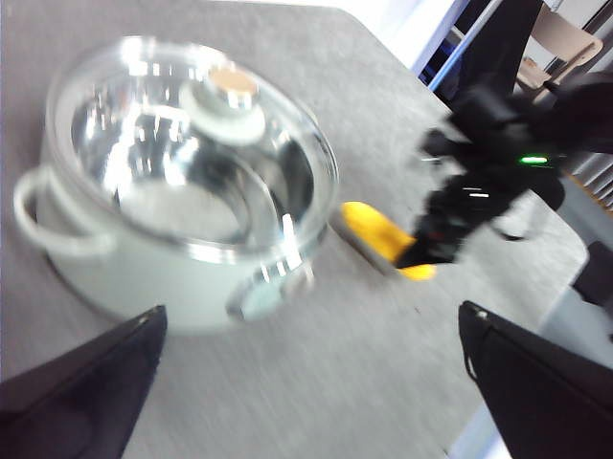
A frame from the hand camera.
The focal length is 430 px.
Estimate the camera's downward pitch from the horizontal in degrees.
44
